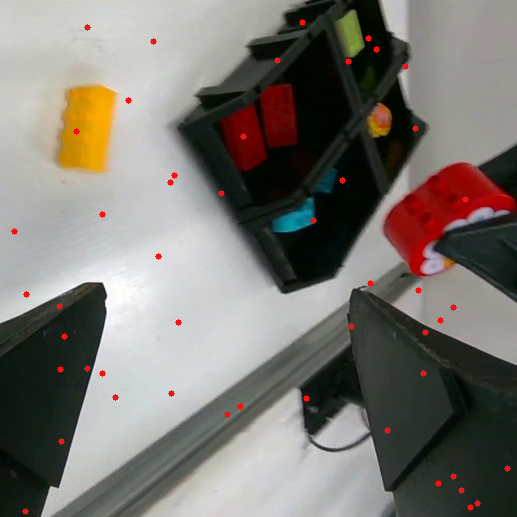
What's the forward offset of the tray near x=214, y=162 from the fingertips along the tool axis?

245 mm

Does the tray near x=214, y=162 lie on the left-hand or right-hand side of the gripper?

left

